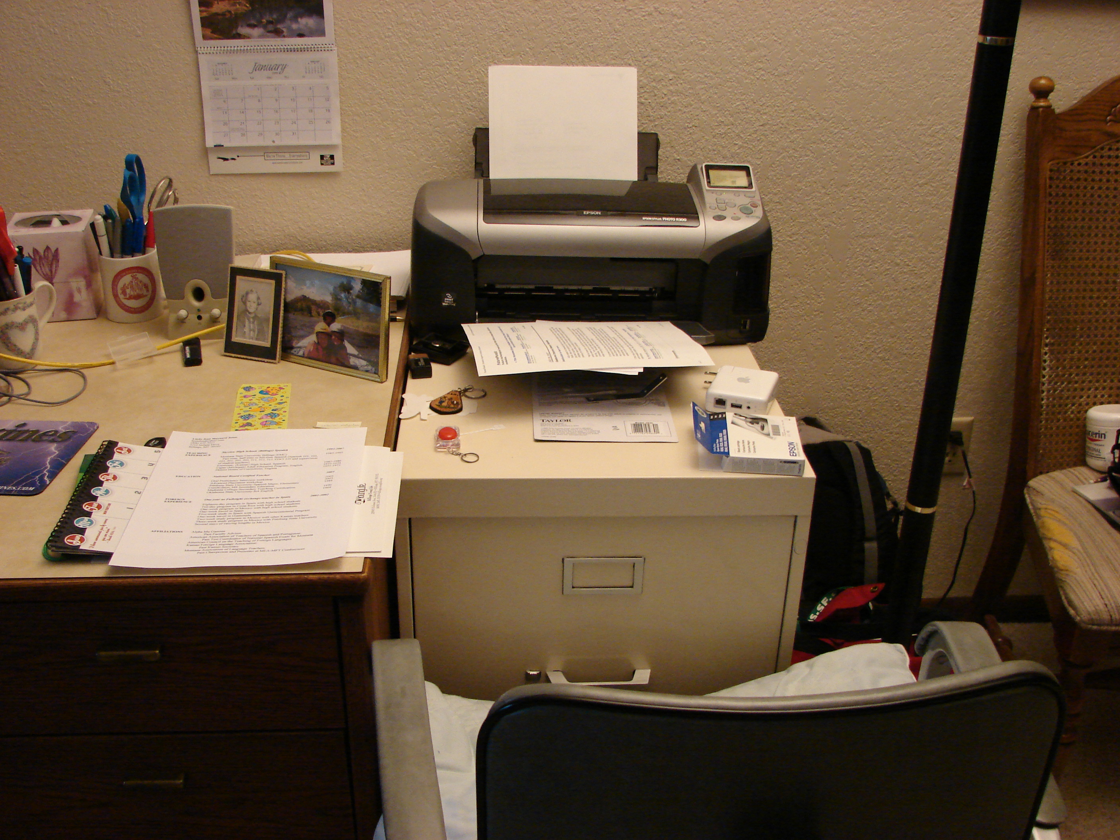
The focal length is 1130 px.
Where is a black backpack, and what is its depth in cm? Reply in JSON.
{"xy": [846, 534], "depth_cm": 178.7}
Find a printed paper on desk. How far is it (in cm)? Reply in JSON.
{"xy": [246, 501], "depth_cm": 121.6}
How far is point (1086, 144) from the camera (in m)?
1.756
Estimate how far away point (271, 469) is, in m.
1.260
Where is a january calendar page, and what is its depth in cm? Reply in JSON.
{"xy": [270, 99], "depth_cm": 172.5}
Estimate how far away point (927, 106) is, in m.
1.791
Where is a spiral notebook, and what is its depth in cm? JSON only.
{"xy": [102, 502], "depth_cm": 119.8}
